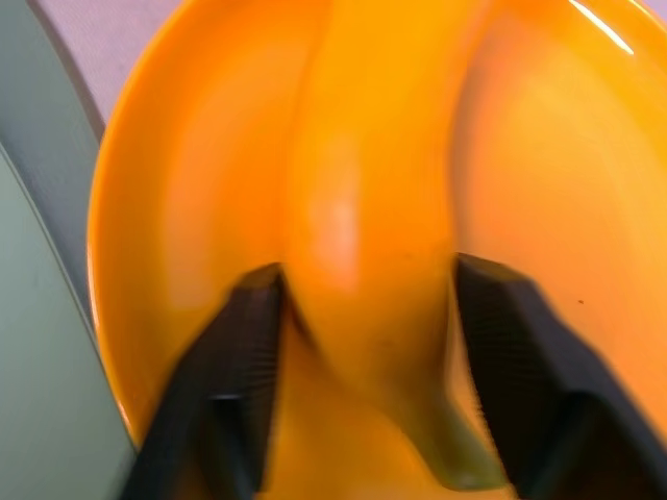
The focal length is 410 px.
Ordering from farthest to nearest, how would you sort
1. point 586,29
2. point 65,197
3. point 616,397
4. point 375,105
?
point 586,29
point 65,197
point 375,105
point 616,397

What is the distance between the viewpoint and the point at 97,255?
0.279ft

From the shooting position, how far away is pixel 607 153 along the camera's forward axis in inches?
5.89

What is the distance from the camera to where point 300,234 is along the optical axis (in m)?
0.084

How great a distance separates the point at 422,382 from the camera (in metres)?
0.086

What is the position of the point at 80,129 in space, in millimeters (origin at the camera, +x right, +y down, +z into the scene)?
(-70, -34, 115)

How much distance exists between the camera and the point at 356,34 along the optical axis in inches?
3.26

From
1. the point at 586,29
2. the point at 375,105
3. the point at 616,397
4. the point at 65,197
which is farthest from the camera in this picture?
the point at 586,29

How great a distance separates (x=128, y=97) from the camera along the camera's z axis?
92mm

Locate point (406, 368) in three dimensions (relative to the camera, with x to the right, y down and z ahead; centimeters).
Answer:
(1.6, 2.5, 8.5)

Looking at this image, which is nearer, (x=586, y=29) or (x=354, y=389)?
(x=354, y=389)

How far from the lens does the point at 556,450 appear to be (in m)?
0.067

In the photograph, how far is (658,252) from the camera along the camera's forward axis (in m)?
0.143

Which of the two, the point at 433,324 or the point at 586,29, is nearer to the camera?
the point at 433,324

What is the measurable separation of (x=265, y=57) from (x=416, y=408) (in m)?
0.099

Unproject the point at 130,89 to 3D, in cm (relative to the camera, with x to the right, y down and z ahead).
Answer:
(-4.5, -3.6, 9.2)

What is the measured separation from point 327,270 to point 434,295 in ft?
0.078

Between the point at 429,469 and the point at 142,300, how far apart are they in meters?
0.074

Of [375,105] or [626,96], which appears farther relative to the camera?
[626,96]

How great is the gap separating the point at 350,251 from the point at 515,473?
5.0cm

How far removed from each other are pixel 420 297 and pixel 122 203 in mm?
69

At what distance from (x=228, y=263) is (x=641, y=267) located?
0.458 feet

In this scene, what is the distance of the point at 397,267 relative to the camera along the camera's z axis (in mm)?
83
